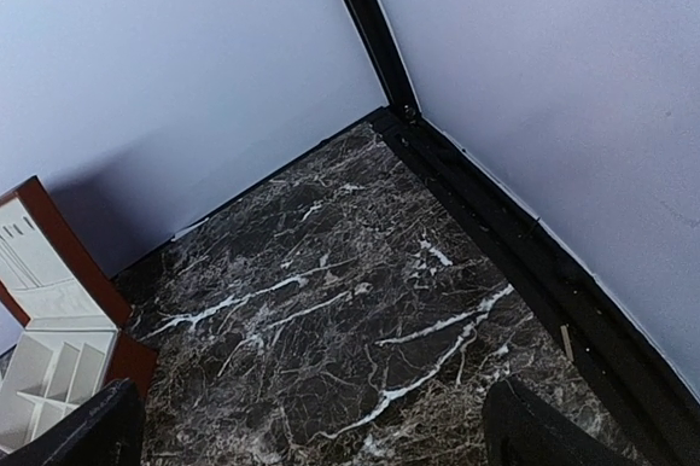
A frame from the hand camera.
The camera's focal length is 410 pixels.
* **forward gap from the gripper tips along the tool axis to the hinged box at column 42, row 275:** 25.4 centimeters
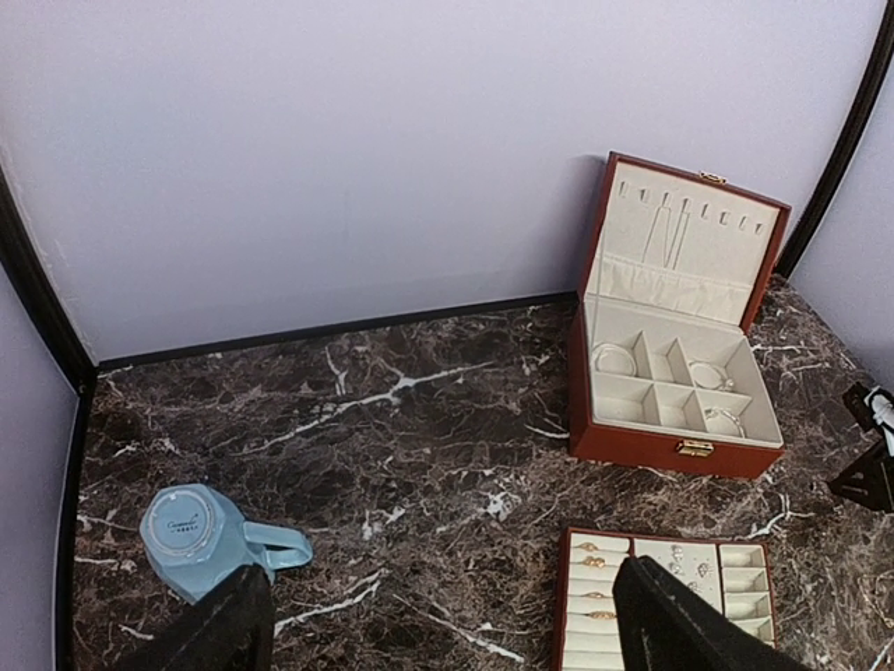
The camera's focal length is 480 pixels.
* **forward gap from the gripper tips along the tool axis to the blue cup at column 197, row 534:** 12.2 centimeters
